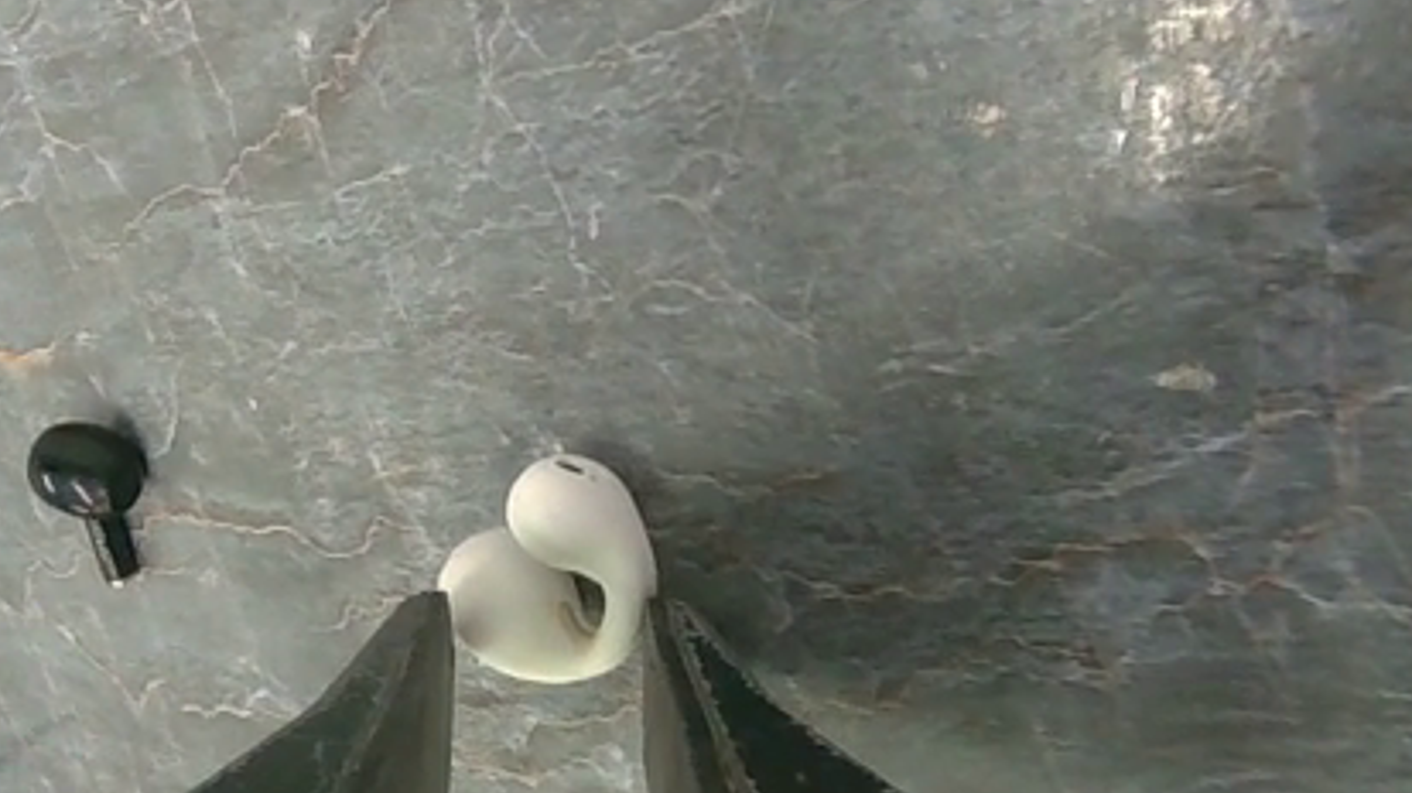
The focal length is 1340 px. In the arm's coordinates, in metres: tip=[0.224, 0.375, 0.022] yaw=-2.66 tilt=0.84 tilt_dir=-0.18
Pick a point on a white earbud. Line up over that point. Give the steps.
White earbud: at (569, 514)
Going straight down, the gripper lands at: (560, 621)
Error right in the picture ≈ 0.000 m
Error up in the picture ≈ 0.013 m
Picture right, in the arm's axes = (cos(yaw), sin(yaw)) = (cos(-2.66), sin(-2.66)) = (-0.886, -0.463)
Picture up, in the arm's axes = (-sin(yaw), cos(yaw)) = (0.463, -0.886)
Move = error right * picture right + error up * picture up = 0.000 * (-0.886, -0.463) + 0.013 * (0.463, -0.886) = (0.006, -0.012) m
Target = tip + move = (0.224, 0.375) + (0.006, -0.012) = (0.230, 0.363) m
Length of the move = sqrt(0.006^2 + (-0.012)^2) = 0.013 m
Lined up to begin with (within 0.02 m)? 0.013 < 0.02, so yes
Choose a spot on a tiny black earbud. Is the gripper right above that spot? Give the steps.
Tiny black earbud: at (83, 469)
Going straight down, the gripper lands at: (560, 621)
Error right in the picture ≈ -0.101 m
Error up in the picture ≈ -0.009 m, after correcting for the viewing angle (in raw pixels, the point is above the landing spot)
Picture right, in the arm's axes = (cos(yaw), sin(yaw)) = (cos(-2.66), sin(-2.66)) = (-0.886, -0.463)
Picture up, in the arm's axes = (-sin(yaw), cos(yaw)) = (0.463, -0.886)
Move = error right * picture right + error up * picture up = -0.101 * (-0.886, -0.463) + (-0.009) * (0.463, -0.886) = (0.085, 0.055) m
Target = tip + move = (0.224, 0.375) + (0.085, 0.055) = (0.309, 0.430) m
Length of the move = sqrt(0.085^2 + 0.055^2) = 0.101 m
Lined up (within 0.02 m)? 0.101 >= 0.02, so no
